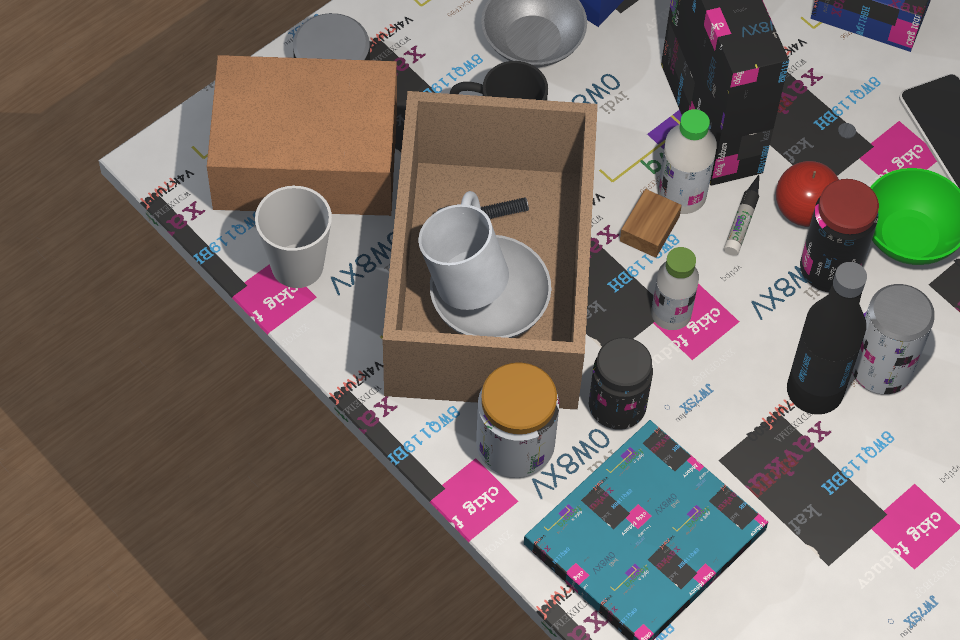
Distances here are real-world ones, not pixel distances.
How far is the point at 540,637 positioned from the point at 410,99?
3.269 feet

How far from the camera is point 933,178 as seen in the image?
8.230 feet

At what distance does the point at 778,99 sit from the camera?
7.975 ft

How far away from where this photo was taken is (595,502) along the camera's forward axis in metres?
2.329

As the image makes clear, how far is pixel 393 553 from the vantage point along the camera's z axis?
10.599 ft

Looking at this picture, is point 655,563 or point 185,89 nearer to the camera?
point 655,563

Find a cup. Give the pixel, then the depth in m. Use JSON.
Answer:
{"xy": [294, 234], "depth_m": 2.478}

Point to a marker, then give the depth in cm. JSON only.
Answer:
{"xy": [742, 219], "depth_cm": 250.4}

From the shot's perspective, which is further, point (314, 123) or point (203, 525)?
point (203, 525)

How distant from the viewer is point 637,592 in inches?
89.86

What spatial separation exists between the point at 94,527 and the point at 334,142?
991 millimetres

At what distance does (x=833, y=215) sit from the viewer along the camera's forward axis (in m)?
2.372

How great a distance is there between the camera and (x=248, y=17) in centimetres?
367.9

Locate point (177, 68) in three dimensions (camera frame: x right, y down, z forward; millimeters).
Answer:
(-470, -391, 3627)

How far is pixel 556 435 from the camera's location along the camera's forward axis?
2390 millimetres

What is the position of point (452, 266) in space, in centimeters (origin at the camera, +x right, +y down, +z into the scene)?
(-2.8, -5.4, 235.2)

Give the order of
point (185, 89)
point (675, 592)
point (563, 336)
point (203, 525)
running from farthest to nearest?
1. point (185, 89)
2. point (203, 525)
3. point (563, 336)
4. point (675, 592)

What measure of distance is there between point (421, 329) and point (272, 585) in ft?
2.843

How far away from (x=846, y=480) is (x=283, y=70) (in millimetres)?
737
